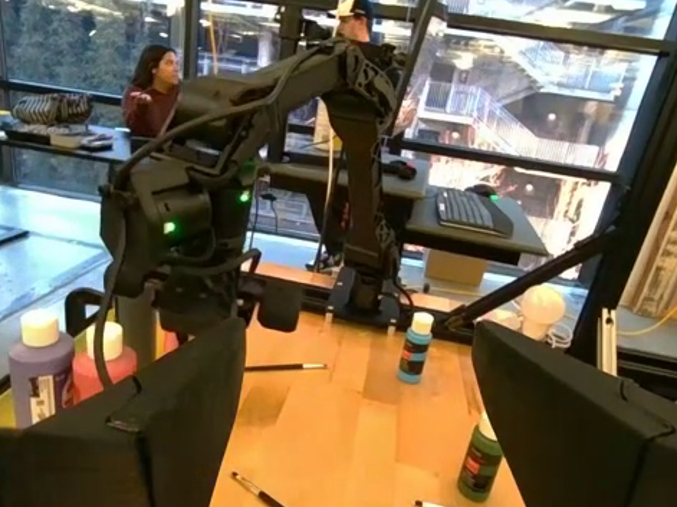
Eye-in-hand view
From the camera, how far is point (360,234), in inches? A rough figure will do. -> About 29 in.
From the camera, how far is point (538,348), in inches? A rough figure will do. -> About 4 in.
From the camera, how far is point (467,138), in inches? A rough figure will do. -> About 134 in.
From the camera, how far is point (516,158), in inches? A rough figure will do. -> About 134 in.
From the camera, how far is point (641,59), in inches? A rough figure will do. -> About 124 in.
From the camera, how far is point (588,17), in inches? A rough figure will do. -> About 121 in.
